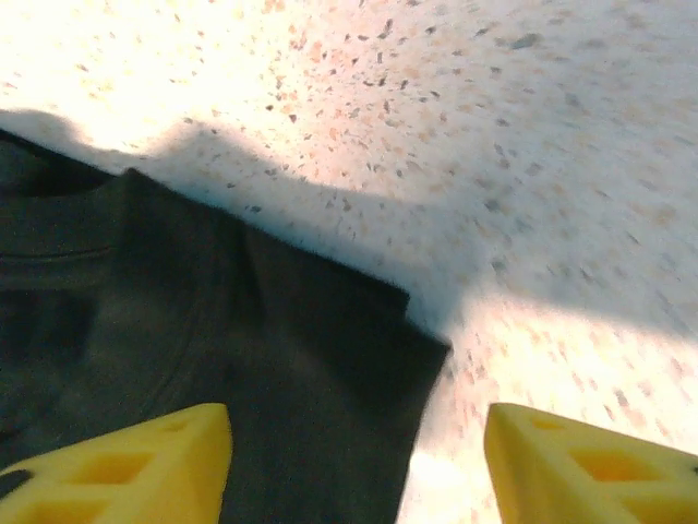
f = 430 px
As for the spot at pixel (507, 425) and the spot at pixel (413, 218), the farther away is the spot at pixel (413, 218).
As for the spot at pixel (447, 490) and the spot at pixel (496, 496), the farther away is the spot at pixel (447, 490).
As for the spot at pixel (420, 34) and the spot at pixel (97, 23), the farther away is the spot at pixel (97, 23).
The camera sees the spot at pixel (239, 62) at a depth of 134 millimetres.
